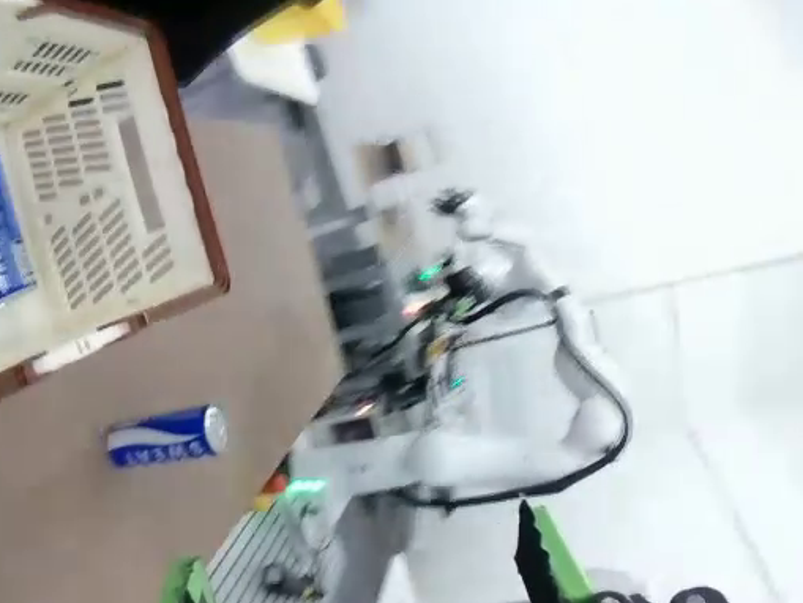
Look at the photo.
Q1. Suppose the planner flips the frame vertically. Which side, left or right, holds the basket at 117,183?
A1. Left.

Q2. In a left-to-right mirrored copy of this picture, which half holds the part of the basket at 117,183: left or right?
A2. Right.

